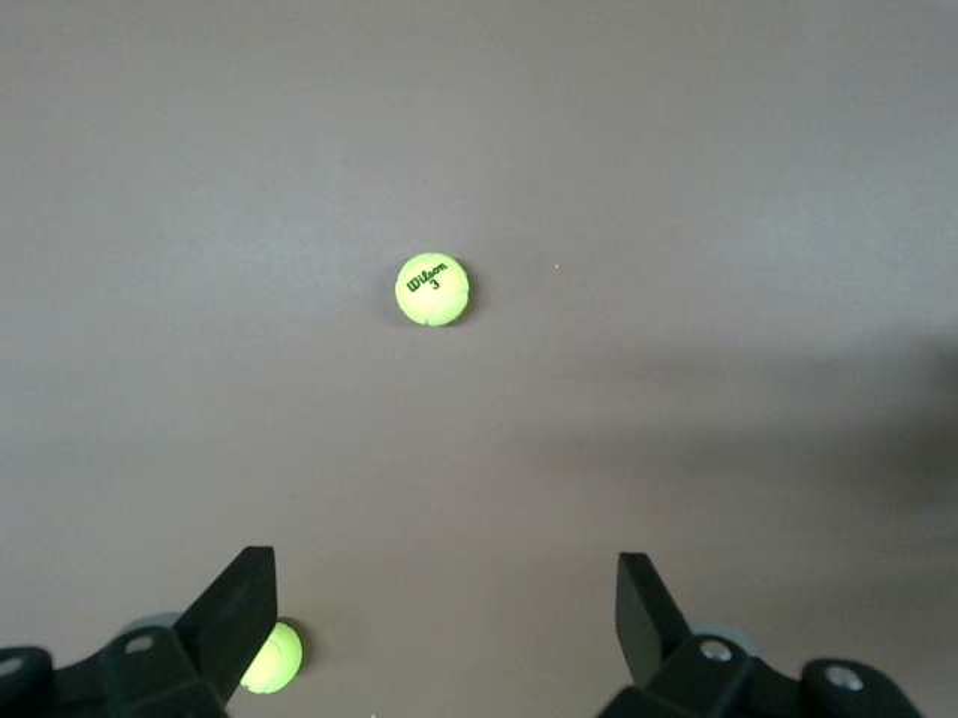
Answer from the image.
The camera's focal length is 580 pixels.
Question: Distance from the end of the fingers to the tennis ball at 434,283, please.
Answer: The fingertips are 15.1 in from the tennis ball at 434,283.

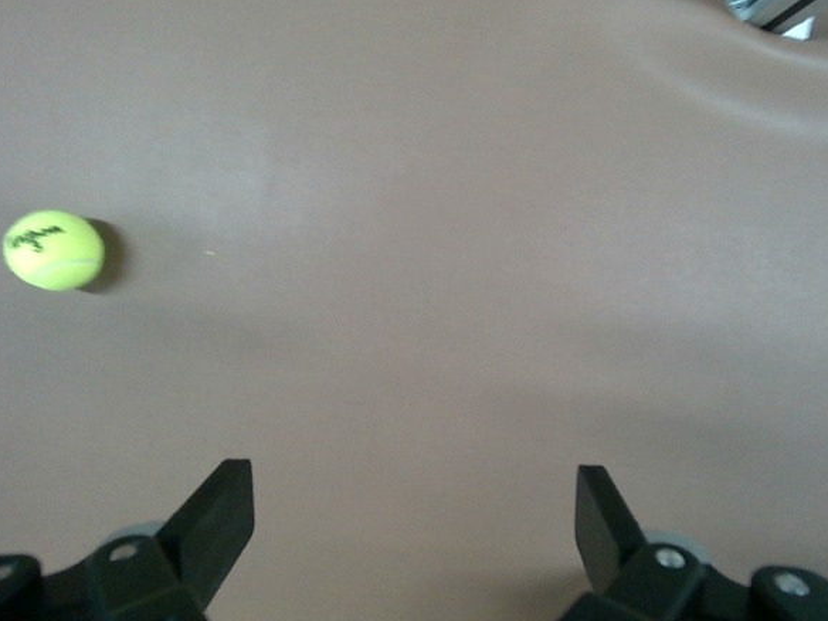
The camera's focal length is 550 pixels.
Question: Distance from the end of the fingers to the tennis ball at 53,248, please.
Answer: The fingertips are 17.2 in from the tennis ball at 53,248.

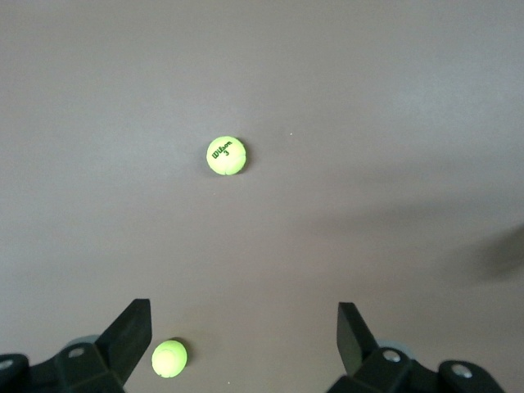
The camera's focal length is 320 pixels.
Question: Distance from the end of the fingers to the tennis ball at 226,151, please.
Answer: The fingertips are 15.8 in from the tennis ball at 226,151.

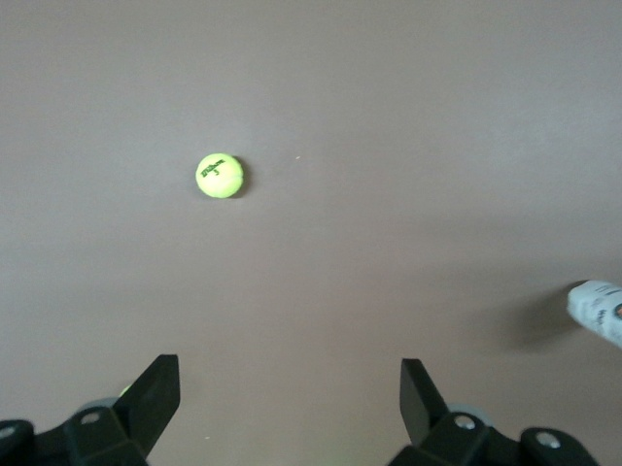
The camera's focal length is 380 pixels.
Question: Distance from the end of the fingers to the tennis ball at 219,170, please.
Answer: The fingertips are 17.3 in from the tennis ball at 219,170.

